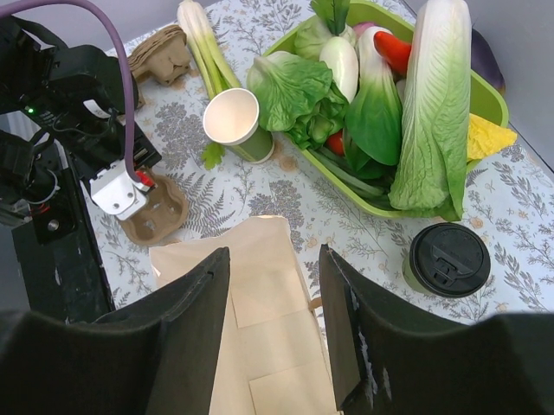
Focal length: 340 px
### Suppose you drive the end effector forward by 190 millimeters. Would you still come up short of the lidless green cup at (x=229, y=121)?
Yes

### Does the TCP fall short of the paper bag at (x=272, y=372) after 100 millimeters along its heading?
No

### How far must the arm move sideways so the gripper is aligned with the lidless green cup at (x=229, y=121)? Measure in mm.
Left: 70 millimeters

